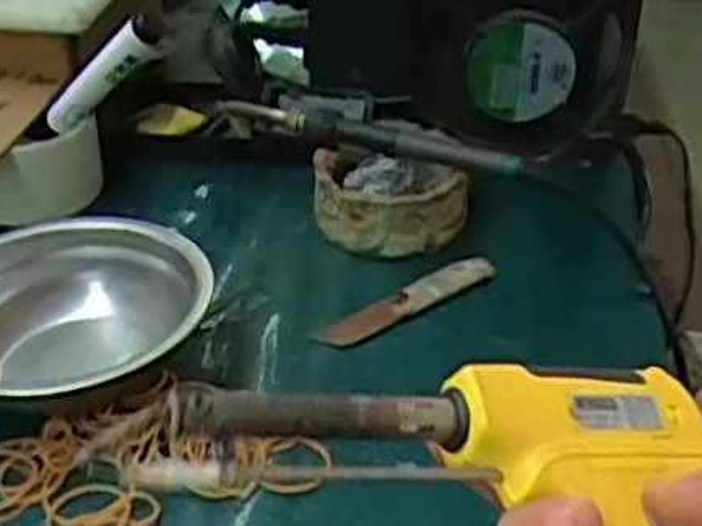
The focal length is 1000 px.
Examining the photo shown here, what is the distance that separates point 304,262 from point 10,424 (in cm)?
18.9

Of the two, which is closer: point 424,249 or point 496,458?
point 496,458

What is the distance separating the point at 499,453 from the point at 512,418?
0.44 inches

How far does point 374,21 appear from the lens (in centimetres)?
63.5

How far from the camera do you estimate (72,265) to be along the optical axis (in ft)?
1.57

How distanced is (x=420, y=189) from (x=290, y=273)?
9.2 cm

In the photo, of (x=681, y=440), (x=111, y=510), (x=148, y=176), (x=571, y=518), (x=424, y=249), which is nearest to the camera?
(x=571, y=518)

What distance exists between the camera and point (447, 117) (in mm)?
657

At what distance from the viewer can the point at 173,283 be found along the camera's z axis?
0.47m

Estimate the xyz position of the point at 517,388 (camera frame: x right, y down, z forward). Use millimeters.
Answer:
(50, 38, 303)

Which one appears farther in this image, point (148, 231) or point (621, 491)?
point (148, 231)

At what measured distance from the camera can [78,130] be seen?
567 millimetres

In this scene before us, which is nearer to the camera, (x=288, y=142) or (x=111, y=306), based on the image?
(x=111, y=306)

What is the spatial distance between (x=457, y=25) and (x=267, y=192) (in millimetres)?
146

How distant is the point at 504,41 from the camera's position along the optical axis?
60.0cm

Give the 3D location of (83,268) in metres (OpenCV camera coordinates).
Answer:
(-0.129, 0.003, 0.479)

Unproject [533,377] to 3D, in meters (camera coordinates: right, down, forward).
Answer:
(0.056, 0.035, 0.307)

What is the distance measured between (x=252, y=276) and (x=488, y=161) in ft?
0.46

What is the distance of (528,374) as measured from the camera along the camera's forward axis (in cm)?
30.7

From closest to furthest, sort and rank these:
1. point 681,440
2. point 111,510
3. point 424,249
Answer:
point 681,440 < point 111,510 < point 424,249

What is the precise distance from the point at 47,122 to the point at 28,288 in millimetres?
139

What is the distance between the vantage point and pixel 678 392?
0.33 meters

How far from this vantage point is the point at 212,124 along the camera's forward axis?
2.092 ft
